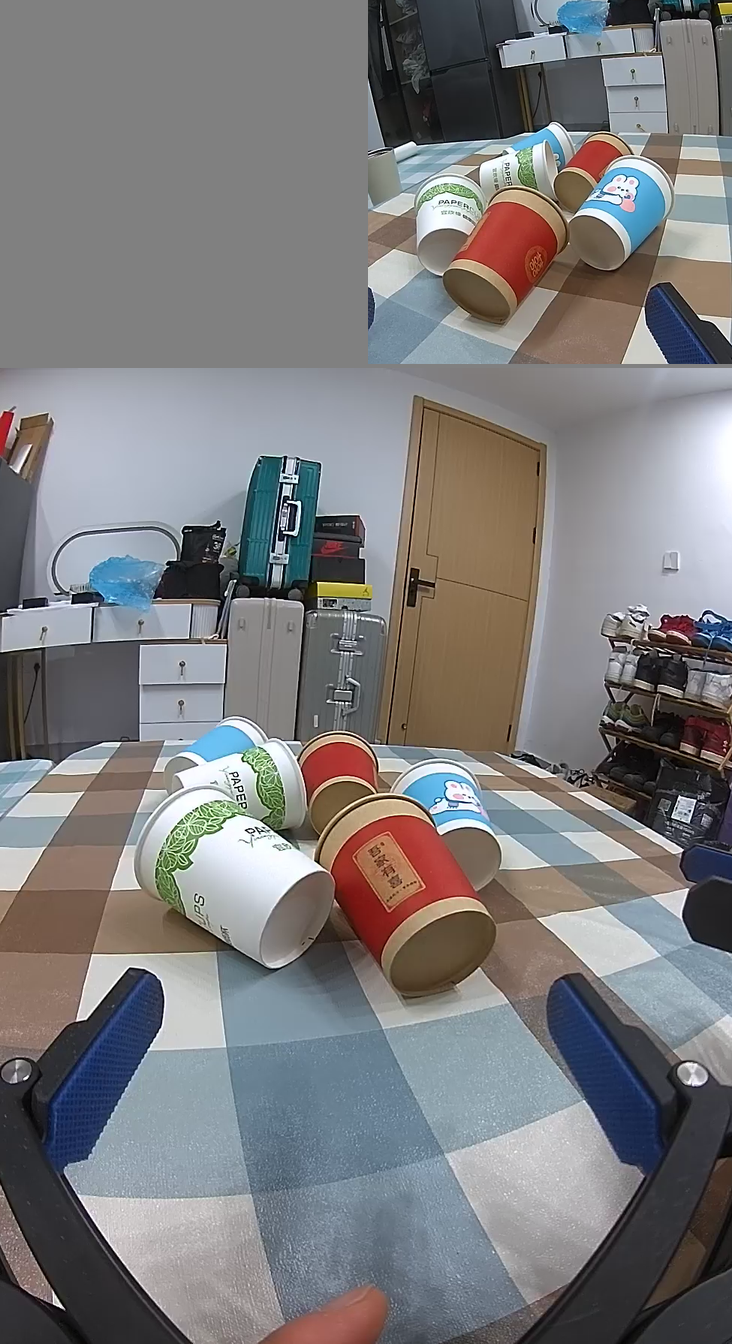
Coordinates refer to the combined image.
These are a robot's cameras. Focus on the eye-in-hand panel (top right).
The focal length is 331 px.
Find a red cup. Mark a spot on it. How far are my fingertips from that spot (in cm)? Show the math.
Where the fingertips would meet: pixel (511, 285), depth ≈ 12.9 cm
Red cup: pixel (511, 248), depth ≈ 22.7 cm
Forward = object depth - fingertip depth = 22.7 - 12.9 = 9.8 cm
Right of the fingertips ≈ 0.1 cm
Down from the fingertips ≈ 0.1 cm
Total distance = sqrt(forward^2 + right^2 + down^2) = sqrt(9.8^2 + 0.1^2 + 0.1^2) = 9.8 cm
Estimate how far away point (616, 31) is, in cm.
222.8
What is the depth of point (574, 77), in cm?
328.4
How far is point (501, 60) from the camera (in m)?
3.01
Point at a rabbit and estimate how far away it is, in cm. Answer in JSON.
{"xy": [624, 211], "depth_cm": 24.4}
